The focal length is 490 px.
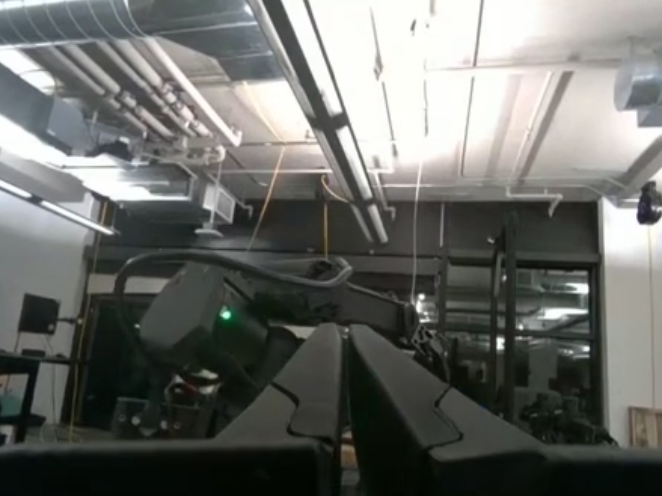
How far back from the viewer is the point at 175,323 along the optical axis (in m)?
0.32

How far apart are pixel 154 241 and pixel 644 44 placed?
444.6cm

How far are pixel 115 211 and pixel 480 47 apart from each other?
403.1cm

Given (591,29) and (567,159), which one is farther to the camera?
(567,159)

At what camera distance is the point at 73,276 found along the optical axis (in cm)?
479.9

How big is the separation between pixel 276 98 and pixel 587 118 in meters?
2.16

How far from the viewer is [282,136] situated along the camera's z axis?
4.04m

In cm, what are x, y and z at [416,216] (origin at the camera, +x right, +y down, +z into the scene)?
(83.5, -30.7, 484.7)

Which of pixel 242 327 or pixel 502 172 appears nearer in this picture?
pixel 242 327

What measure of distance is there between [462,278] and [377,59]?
2382mm

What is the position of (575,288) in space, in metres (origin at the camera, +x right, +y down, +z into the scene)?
(2.174, 0.367, 4.423)

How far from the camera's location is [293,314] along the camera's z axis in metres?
0.37

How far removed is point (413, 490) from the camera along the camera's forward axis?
0.204 feet

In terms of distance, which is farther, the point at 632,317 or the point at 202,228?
the point at 202,228

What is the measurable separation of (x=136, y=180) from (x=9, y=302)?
155.1cm

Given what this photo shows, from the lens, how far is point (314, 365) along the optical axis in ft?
0.27

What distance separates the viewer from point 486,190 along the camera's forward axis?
4493 mm

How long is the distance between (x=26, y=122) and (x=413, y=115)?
2.73 metres

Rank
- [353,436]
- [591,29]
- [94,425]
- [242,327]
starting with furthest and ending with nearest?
[94,425] → [591,29] → [242,327] → [353,436]

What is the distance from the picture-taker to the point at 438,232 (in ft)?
15.60

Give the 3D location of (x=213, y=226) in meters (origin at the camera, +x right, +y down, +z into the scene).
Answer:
(-1.288, -0.227, 5.286)

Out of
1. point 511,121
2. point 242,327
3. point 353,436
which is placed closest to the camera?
point 353,436

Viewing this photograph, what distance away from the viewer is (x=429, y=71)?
116.64 inches
